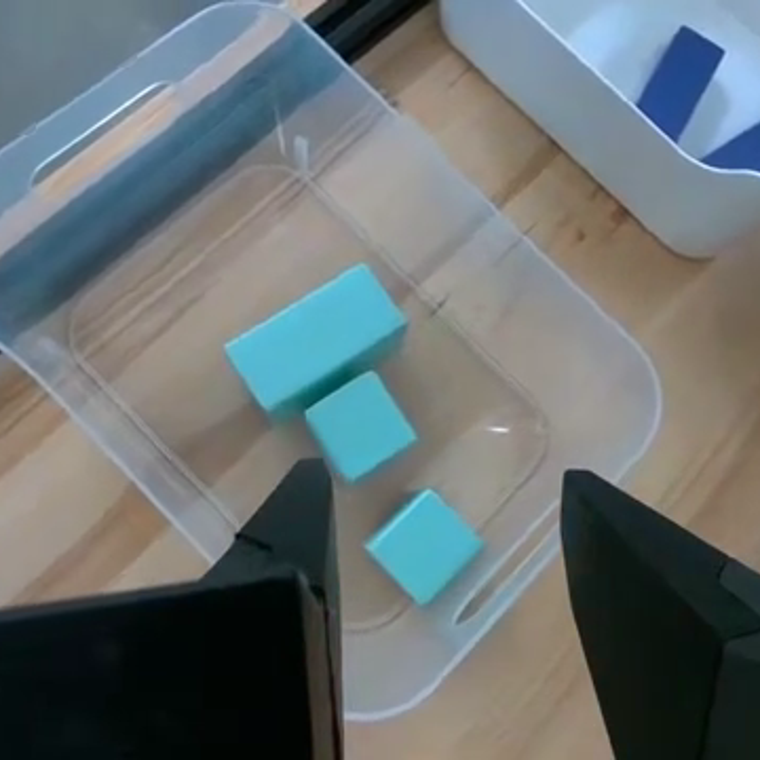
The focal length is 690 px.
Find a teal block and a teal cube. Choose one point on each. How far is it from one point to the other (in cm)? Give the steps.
Teal block: pixel (321, 340), depth ~ 24.4 cm
Teal cube: pixel (359, 423), depth ~ 24.1 cm
Difference in the image plane ~ 3.2 cm
Depth difference = 24.4 - 24.1 = 0.3 cm
Total distance = sqrt(difference in the image plane**2 + depth difference**2) = sqrt(3.2**2 + 0.3**2) = 3.2 cm
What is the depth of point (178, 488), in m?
0.260
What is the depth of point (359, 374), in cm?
26.6
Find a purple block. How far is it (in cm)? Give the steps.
Location: (682, 74)
Edges: (654, 68), (702, 95)
Size in pixels = sqrt((702 - 654)**2 + (95 - 68)**2) = 55 px
True size ~ 2.5 cm
Depth = focal length * true size / size in pixels = 690 * 2.5 / 55 = 31.4 cm
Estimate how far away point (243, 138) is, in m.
0.284
